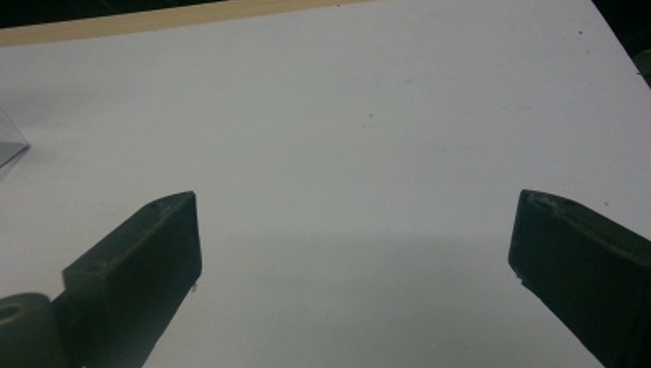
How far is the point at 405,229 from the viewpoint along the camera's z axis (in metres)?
0.181

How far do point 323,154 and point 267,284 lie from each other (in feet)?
0.282

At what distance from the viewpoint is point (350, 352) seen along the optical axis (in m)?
0.150

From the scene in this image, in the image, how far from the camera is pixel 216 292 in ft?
0.584

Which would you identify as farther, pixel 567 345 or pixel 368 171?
pixel 368 171

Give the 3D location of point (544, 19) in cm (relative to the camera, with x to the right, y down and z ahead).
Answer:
(16.2, -12.2, 26.8)

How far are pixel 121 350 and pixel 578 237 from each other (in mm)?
92

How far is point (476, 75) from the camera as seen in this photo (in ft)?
0.798

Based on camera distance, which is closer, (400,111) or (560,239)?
(560,239)

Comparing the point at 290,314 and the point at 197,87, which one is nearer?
the point at 290,314

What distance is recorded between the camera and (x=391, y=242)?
17.8 centimetres

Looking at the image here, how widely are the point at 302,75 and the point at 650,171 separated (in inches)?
8.58

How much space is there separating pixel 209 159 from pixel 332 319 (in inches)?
5.33

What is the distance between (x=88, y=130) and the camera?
28.6cm

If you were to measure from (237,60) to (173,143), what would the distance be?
3.91 inches

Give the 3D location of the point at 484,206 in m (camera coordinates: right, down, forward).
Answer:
(0.080, 0.011, 0.182)

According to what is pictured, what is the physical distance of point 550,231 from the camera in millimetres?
83

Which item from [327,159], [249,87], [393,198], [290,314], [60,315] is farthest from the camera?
[249,87]

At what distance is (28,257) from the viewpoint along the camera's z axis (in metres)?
0.213

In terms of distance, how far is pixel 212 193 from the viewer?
220 millimetres

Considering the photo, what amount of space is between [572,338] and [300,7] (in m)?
0.377

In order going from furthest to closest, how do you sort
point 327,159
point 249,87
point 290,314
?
point 249,87 → point 327,159 → point 290,314

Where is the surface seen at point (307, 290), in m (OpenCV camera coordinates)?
(-0.009, 0.051, 0.170)
